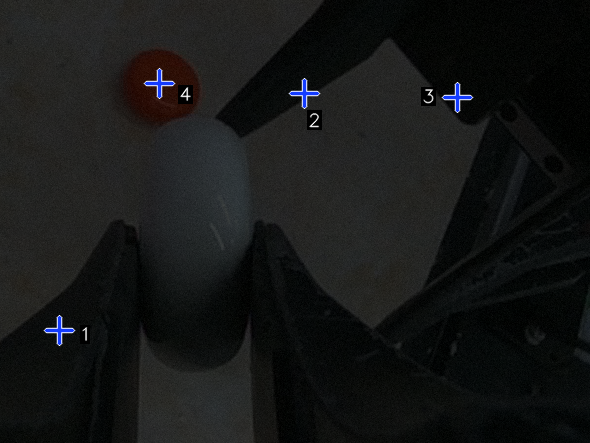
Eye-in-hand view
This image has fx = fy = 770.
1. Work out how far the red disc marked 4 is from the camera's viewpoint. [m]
0.454 meters
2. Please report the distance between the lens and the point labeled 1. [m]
0.092 meters
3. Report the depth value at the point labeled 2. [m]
0.213 meters
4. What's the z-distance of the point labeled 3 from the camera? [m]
0.236 meters
